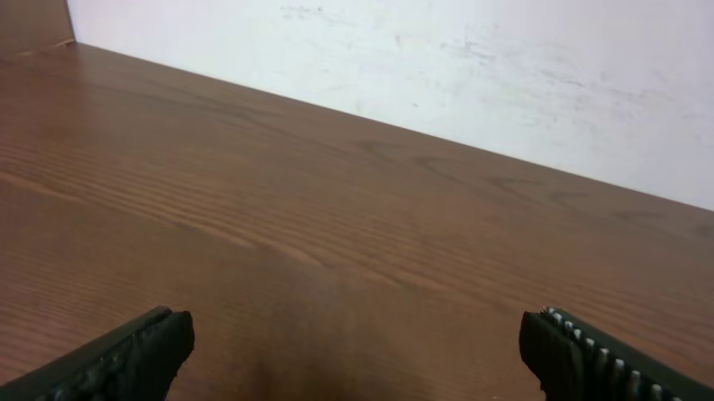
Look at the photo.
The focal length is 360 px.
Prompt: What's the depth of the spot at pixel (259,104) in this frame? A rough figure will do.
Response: 22in.

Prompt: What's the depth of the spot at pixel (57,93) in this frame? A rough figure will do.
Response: 18in.

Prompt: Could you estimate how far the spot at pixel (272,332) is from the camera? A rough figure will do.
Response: 10in.

